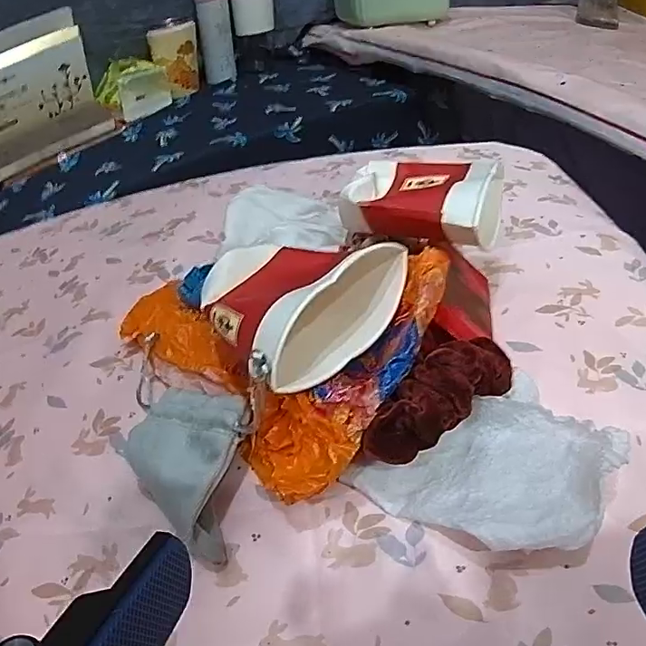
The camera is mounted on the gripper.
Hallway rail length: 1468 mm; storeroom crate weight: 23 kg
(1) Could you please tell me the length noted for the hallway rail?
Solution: 1468 mm
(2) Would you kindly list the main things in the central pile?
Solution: Red-and-white paper cups, orange and blue crinkled wrappers, a dark red scrunchie, a grey pouch, white crumpled cloths
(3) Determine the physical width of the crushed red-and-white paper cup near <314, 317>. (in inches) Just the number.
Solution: 3.4
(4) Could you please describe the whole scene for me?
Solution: A jumbled pile of soft and crumpled items sits in the middle of a pink patterned surface, with two bent red-and-white paper cups on top. Behind it is a dark blue cloth with a palm-tree pattern, holding a few containers and other small items. Dark gripper tips show at the lower edges of the view.
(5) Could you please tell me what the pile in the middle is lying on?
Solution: The pile is lying on a pink cloth printed with rabbits and leaves.
